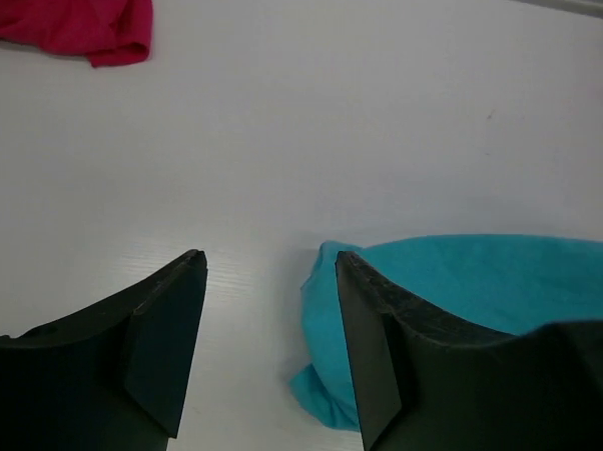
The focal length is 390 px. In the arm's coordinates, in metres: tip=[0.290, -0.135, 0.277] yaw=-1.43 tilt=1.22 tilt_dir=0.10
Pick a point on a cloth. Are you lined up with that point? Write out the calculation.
Cloth: at (513, 285)
Where the gripper would land if lowered straight down: (250, 316)
Offset right in the picture ≈ 0.260 m
Offset up in the picture ≈ 0.027 m
Picture right, in the arm's axes = (cos(yaw), sin(yaw)) = (cos(-1.43), sin(-1.43)) = (0.140, -0.990)
Picture up, in the arm's axes = (-sin(yaw), cos(yaw)) = (0.990, 0.140)
Move = offset right * picture right + offset up * picture up = 0.260 * (0.140, -0.990) + 0.027 * (0.990, 0.140) = (0.063, -0.254) m
Target = tip + move = (0.290, -0.135) + (0.063, -0.254) = (0.353, -0.389) m
Distance to move = sqrt(0.063^2 + (-0.254)^2) = 0.262 m
Lined up (within 0.02 m)? 0.262 >= 0.02, so no
